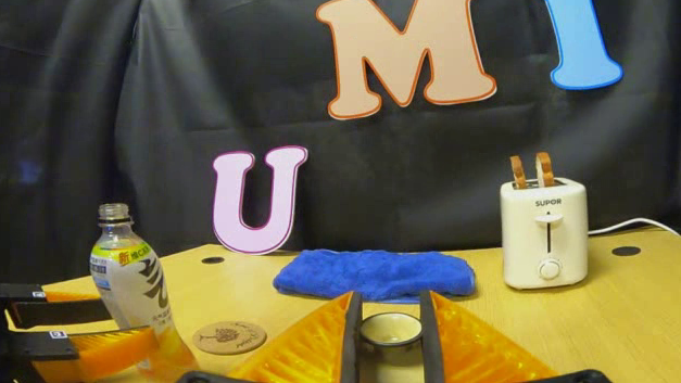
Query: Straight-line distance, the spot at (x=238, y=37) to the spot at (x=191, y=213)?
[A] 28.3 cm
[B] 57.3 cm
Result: [B] 57.3 cm
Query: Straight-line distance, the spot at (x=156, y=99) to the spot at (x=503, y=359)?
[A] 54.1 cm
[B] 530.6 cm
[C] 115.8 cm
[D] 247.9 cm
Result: [C] 115.8 cm
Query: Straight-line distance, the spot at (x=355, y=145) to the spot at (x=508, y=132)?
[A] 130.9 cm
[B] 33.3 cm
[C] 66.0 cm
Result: [B] 33.3 cm
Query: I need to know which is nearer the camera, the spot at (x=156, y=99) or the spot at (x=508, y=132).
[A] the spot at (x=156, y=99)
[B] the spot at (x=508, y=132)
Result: [B] the spot at (x=508, y=132)
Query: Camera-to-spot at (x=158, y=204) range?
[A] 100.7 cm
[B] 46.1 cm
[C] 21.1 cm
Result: [A] 100.7 cm
